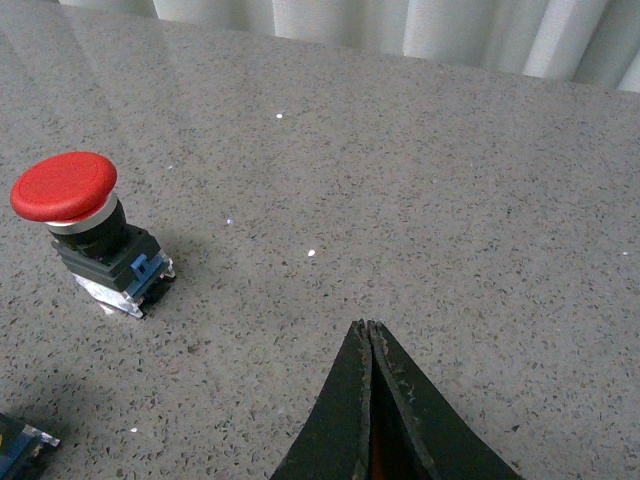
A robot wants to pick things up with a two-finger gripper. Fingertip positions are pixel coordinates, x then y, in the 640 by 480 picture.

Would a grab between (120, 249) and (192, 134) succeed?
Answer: No

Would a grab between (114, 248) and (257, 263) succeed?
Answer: No

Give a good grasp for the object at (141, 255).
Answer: [[24, 268], [159, 198]]

